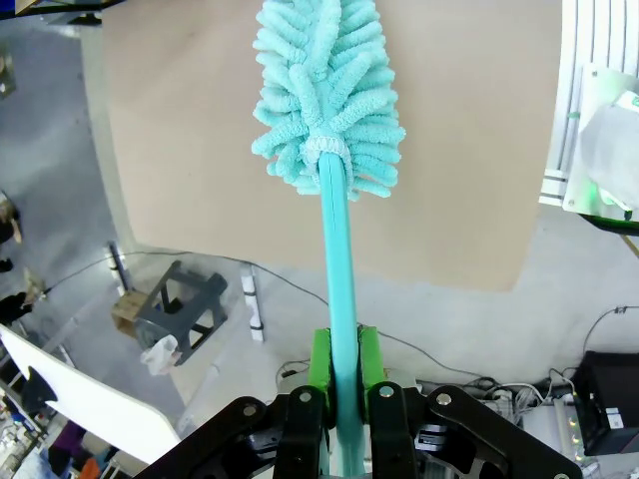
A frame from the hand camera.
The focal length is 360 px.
what depth is the spot at pixel (610, 423) at
[metres] Round it.
1.1
what depth is the spot at pixel (113, 230) at
[metres] Round it.
1.8
what depth is the spot at pixel (563, 186) at
[metres] Round it.
0.5
what depth is the spot at pixel (482, 363) at
[metres] Round it.
1.6
what depth is the spot at pixel (267, 395) at
[metres] Round it.
2.2
what depth is the spot at pixel (243, 333) at
[metres] Round it.
1.9
